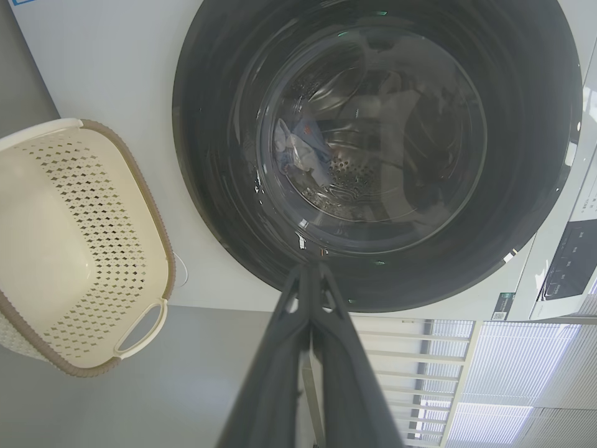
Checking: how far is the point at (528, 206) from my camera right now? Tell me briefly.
The depth of the point at (528, 206) is 33.3 cm.
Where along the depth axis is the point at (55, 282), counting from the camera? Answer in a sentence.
In this image, the depth of the point at (55, 282) is roughly 46.9 cm.
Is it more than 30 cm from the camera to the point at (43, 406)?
yes
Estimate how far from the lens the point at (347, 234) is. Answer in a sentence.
The z-distance from the camera to the point at (347, 234) is 47.5 cm.
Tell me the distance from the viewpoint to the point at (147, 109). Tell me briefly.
The camera depth at the point at (147, 109) is 41.5 cm.
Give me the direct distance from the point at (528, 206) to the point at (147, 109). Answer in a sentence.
The vector from the point at (528, 206) to the point at (147, 109) has a length of 50.1 cm.
